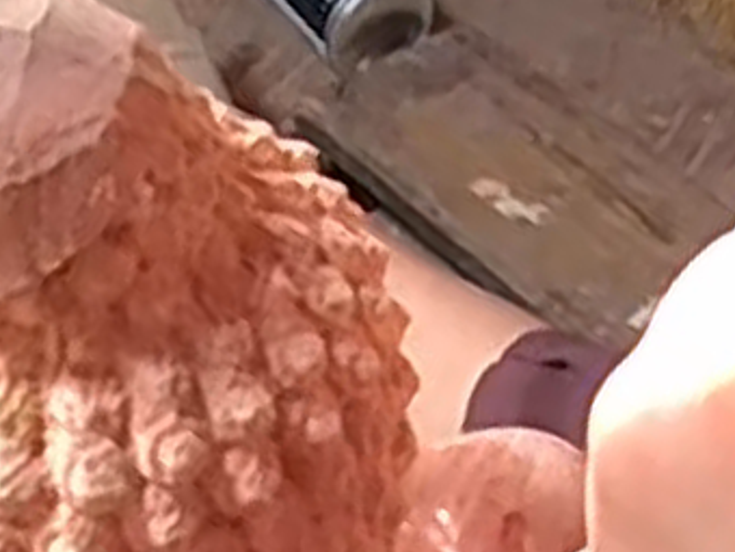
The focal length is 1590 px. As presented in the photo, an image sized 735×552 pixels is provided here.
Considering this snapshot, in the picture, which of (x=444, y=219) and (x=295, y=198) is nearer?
(x=295, y=198)

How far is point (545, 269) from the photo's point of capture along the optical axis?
65.2 centimetres

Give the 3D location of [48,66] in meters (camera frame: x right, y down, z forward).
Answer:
(-0.030, -0.020, 0.149)

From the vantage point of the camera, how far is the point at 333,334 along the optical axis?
0.167 meters

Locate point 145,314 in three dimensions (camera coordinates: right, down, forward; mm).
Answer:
(-22, 4, 157)

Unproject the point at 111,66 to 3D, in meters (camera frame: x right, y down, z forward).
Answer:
(-0.025, -0.020, 0.152)

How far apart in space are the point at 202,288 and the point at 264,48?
0.688m

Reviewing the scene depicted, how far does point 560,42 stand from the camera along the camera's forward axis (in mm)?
863

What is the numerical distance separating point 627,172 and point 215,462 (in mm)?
554

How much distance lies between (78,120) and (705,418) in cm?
7.5

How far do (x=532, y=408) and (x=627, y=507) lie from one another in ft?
0.943

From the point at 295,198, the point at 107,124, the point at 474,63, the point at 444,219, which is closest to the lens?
the point at 107,124

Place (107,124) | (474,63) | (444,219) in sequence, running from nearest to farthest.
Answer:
(107,124) < (444,219) < (474,63)

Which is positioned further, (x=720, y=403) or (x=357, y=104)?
(x=357, y=104)

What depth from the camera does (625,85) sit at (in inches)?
32.74

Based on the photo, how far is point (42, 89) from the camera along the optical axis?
5.80 inches

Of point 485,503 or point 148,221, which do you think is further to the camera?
point 485,503

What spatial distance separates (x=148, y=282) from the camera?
156mm

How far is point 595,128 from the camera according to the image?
28.01 inches

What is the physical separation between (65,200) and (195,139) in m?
0.020

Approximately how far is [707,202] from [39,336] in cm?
56.2

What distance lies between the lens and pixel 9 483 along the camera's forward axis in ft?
0.502

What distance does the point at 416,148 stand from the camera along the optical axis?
0.692 m
